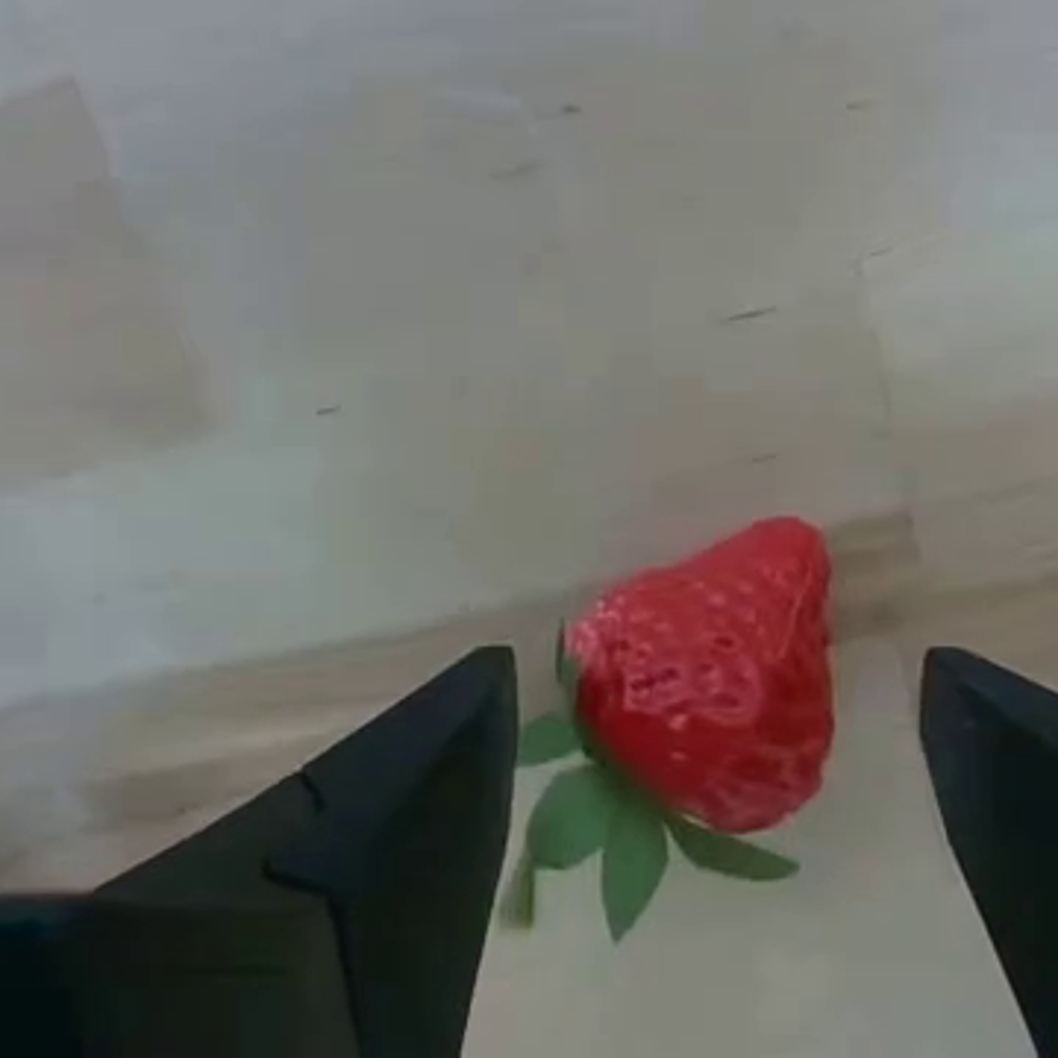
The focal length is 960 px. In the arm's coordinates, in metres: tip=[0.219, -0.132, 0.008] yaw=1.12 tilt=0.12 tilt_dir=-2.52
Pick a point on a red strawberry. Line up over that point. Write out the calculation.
Red strawberry: at (700, 642)
Going straight down, the gripper lands at: (746, 687)
Offset right in the picture ~ -0.005 m
Offset up in the picture ~ 0.008 m
Picture right, in the arm's axes = (cos(yaw), sin(yaw)) = (cos(1.12), sin(1.12)) = (0.436, 0.900)
Picture up, in the arm's axes = (-sin(yaw), cos(yaw)) = (-0.900, 0.436)
Move = offset right * picture right + offset up * picture up = -0.005 * (0.436, 0.900) + 0.008 * (-0.900, 0.436) = (-0.009, -0.001) m
New position = tip + move = (0.219, -0.132) + (-0.009, -0.001) = (0.210, -0.133) m
Length of the move = sqrt((-0.009)**2 + (-0.001)**2) = 0.009 m
Lined up before the move (within 0.02 m)? 0.009 < 0.02, so yes
